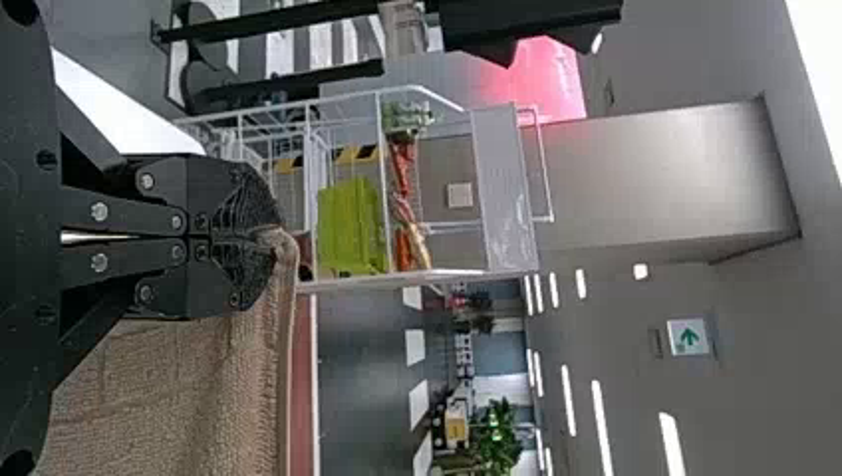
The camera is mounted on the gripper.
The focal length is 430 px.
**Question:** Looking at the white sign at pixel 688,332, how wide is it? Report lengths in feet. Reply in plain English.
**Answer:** Something like 0.7 feet.

